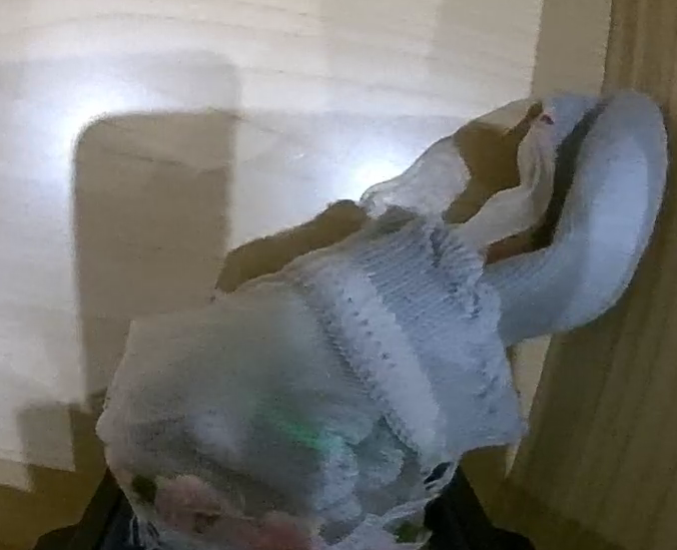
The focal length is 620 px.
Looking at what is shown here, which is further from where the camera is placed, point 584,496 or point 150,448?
point 584,496

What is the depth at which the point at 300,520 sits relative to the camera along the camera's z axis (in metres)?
0.084

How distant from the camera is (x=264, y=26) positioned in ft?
0.347

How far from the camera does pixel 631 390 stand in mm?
109

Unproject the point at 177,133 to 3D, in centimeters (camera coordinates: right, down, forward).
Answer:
(-2.8, -2.6, 10.6)

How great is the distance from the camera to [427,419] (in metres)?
0.088

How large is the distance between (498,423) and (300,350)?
34 mm

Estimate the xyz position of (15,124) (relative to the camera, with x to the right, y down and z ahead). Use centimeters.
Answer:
(-5.8, -2.8, 9.9)

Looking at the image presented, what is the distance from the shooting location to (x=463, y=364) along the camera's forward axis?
0.295 ft

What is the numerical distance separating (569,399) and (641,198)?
5.0 centimetres

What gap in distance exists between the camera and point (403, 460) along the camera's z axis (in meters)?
0.087

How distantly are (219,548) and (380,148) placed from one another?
2.96 inches

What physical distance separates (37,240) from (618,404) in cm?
11.6

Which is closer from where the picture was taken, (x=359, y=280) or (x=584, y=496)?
(x=359, y=280)

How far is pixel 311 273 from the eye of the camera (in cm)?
8.8

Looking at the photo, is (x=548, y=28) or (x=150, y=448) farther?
(x=548, y=28)

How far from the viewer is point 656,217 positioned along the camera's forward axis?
10.2 cm

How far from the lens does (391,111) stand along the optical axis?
0.113 m

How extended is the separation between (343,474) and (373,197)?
0.052 metres

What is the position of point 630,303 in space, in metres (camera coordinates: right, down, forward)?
(0.059, 0.005, 0.114)

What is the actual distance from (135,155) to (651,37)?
0.108m
